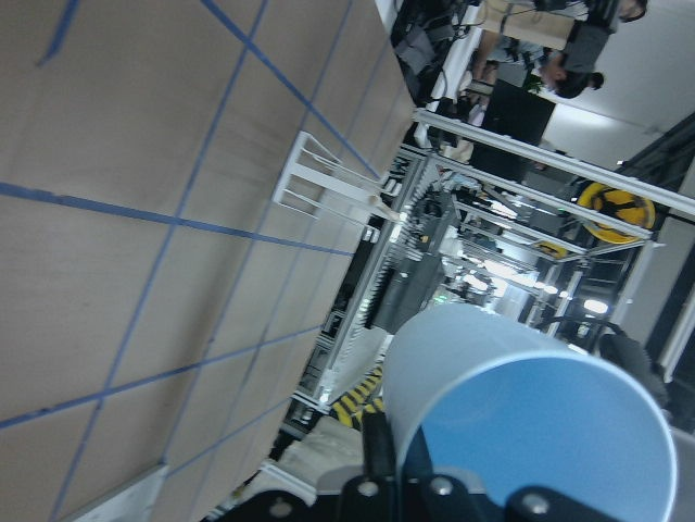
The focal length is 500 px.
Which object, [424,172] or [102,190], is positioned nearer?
[102,190]

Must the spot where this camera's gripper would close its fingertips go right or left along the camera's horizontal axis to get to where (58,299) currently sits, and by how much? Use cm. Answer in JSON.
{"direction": "left", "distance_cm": 30.7}

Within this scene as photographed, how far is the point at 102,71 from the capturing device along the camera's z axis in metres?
0.447

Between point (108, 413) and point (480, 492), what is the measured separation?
670 mm

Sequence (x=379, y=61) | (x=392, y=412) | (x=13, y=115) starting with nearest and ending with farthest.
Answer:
(x=392, y=412) < (x=13, y=115) < (x=379, y=61)

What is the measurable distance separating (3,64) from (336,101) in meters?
0.652

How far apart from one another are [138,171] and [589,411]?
1.642 feet

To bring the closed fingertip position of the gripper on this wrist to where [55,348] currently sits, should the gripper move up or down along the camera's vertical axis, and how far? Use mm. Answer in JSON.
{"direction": "down", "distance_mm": 33}

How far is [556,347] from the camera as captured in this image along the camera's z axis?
141mm

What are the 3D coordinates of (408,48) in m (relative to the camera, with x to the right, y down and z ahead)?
(0.155, -0.571, 1.340)

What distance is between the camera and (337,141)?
1.044 meters

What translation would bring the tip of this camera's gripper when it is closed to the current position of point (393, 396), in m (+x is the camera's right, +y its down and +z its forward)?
(0.001, -0.015, 0.002)

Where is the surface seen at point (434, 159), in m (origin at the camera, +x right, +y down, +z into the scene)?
(0.349, -0.429, 2.084)

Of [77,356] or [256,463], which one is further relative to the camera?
[256,463]

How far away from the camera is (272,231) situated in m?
0.925

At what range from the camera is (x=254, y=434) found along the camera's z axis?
1.350 m

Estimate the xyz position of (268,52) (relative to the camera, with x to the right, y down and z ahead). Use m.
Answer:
(-0.110, -0.284, 0.680)

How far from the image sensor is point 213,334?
86.9cm

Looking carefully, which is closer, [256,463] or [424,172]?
[256,463]

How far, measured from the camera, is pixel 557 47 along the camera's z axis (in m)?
2.126

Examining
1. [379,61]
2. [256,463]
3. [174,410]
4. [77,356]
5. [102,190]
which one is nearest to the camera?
[102,190]

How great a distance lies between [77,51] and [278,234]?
56.3 cm

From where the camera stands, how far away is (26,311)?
476mm

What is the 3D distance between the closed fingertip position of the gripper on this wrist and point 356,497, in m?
0.052

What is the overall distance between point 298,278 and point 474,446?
97.8 centimetres

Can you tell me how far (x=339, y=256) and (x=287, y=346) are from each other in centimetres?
29.6

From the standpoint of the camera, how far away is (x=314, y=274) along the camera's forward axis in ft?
4.193
